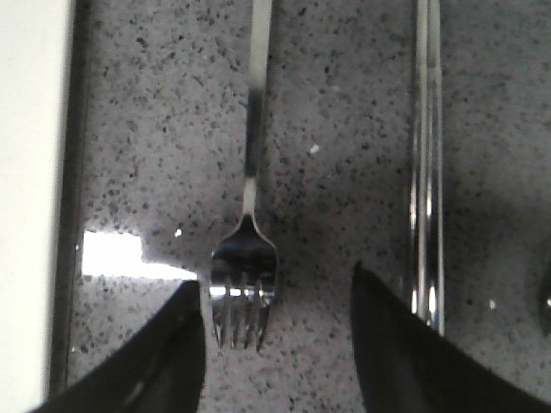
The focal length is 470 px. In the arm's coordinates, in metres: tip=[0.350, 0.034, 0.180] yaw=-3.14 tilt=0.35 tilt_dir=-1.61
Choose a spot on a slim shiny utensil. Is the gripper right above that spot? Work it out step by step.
Slim shiny utensil: at (425, 273)
Going straight down, the gripper lands at: (277, 267)
Gap right in the picture ≈ 0.058 m
Gap up in the picture ≈ -0.006 m
Picture right, in the arm's axes = (cos(yaw), sin(yaw)) = (cos(-3.14), sin(-3.14)) = (-1.000, -0.002)
Picture up, in the arm's axes = (-sin(yaw), cos(yaw)) = (0.002, -1.000)
Move = gap right × picture right + gap up × picture up = 0.058 × (-1.000, -0.002) + (-0.006) × (0.002, -1.000) = (-0.058, 0.006) m
New position = tip + move = (0.350, 0.034) + (-0.058, 0.006) = (0.292, 0.040) m
Distance to move = √((-0.058)² + 0.006²) = 0.058 m
Lined up (within 0.02 m)? 0.058 ≥ 0.02, so no
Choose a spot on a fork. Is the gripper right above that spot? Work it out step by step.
Fork: at (245, 260)
Going straight down, the gripper lands at: (277, 267)
Gap right in the picture ≈ -0.012 m
Gap up in the picture ≈ 0.003 m
Picture right, in the arm's axes = (cos(yaw), sin(yaw)) = (cos(-3.14), sin(-3.14)) = (-1.000, -0.002)
Picture up, in the arm's axes = (-sin(yaw), cos(yaw)) = (0.002, -1.000)
Move = gap right × picture right + gap up × picture up = -0.012 × (-1.000, -0.002) + 0.003 × (0.002, -1.000) = (0.012, -0.003) m
New position = tip + move = (0.350, 0.034) + (0.012, -0.003) = (0.362, 0.031) m
Distance to move = √(0.012² + (-0.003)²) = 0.012 m
Lined up (within 0.02 m)? 0.012 < 0.02, so yes
